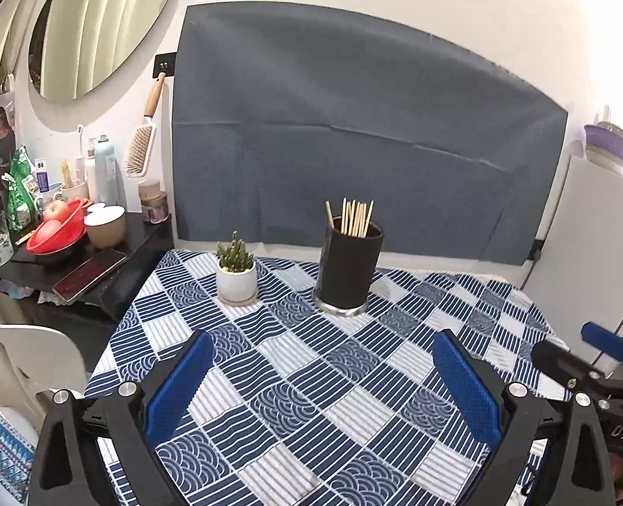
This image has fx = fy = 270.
At what distance from the camera does the spot at (356, 93) appear? Report lengths in inches. Answer in JSON.
Answer:
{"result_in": 21.1}
From the camera's point of view, is the spot at (119, 251) or the spot at (180, 211) farther away? Answer in JSON.
Answer:
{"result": "spot at (180, 211)"}
Distance from camera: which is greater, the spot at (331, 353) or the spot at (293, 282)? Answer in JSON.
Answer:
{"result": "spot at (293, 282)"}
